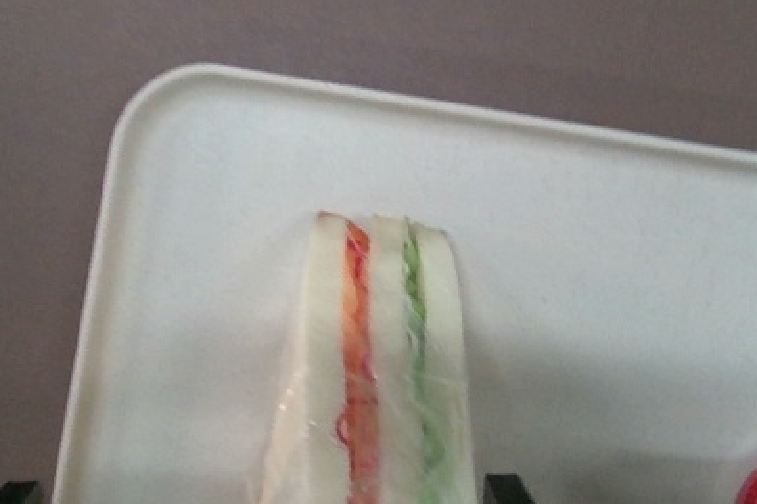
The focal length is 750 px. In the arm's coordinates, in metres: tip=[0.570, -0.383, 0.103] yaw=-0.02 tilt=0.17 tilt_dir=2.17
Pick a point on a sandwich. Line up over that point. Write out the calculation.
Sandwich: at (376, 455)
Spot straight below the gripper: (284, 401)
Offset right in the image ~ 0.025 m
Offset up in the image ~ -0.010 m
Image right, in the arm's axes = (cos(yaw), sin(yaw)) = (cos(-0.02), sin(-0.02)) = (1.000, -0.020)
Image up, in the arm's axes = (-sin(yaw), cos(yaw)) = (0.020, 1.000)
Move = offset right * image right + offset up * image up = 0.025 * (1.000, -0.020) + (-0.010) * (0.020, 1.000) = (0.025, -0.011) m
Target = tip + move = (0.570, -0.383) + (0.025, -0.011) = (0.595, -0.394) m
Length of the move = sqrt(0.025**2 + (-0.011)**2) = 0.027 m
Lined up to begin with (within 0.02 m)? 0.027 >= 0.02, so no
